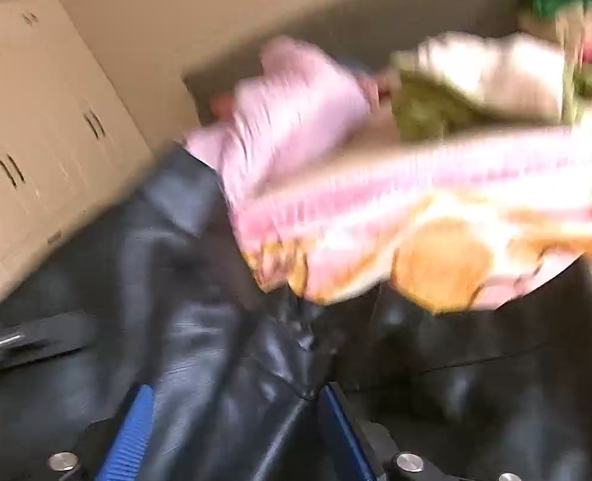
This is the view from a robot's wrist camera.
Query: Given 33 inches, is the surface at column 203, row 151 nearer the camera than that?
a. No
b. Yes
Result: a. No
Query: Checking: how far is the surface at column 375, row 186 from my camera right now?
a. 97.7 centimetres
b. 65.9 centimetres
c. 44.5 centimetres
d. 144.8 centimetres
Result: b. 65.9 centimetres
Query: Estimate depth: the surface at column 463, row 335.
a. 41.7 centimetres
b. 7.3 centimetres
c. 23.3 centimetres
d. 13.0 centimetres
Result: c. 23.3 centimetres
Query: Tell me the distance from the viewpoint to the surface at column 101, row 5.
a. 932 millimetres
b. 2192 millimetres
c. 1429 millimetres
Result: b. 2192 millimetres
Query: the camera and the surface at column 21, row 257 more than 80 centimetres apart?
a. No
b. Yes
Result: b. Yes
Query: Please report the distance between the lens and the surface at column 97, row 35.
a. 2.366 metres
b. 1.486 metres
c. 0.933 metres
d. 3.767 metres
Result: a. 2.366 metres
